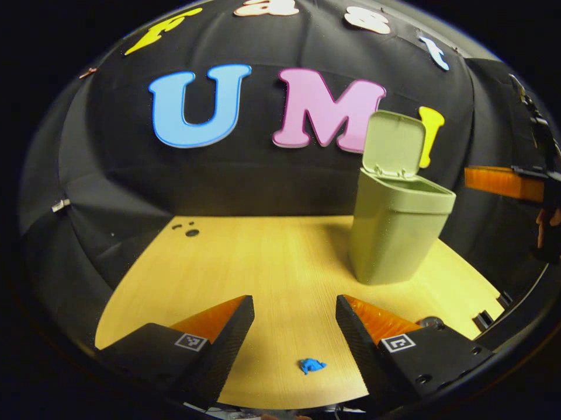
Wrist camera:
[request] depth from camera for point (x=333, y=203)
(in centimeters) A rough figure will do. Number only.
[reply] 69
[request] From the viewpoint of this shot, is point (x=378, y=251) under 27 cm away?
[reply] No
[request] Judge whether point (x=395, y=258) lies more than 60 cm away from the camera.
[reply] No
